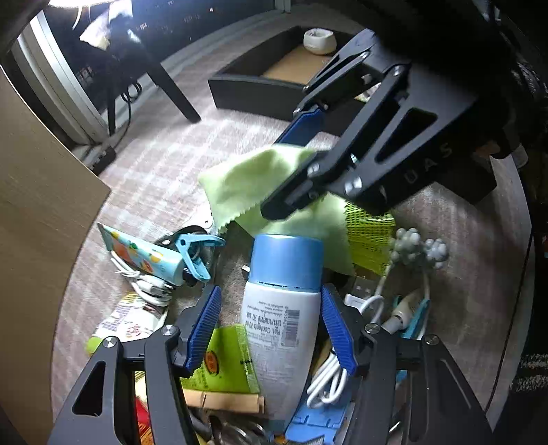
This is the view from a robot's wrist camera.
| more remote of the point at (182,319) and the point at (345,215) | point at (345,215) |
| the point at (343,110) distance from viewpoint (centimetres) | 18.0 |
| the point at (343,110) → the point at (175,260) length (centimetres) | 20.0 |
| sensor-to-point at (219,91) distance (centimetres) | 21.5 |
| lens-to-point at (208,172) distance (centimetres) | 15.5 |
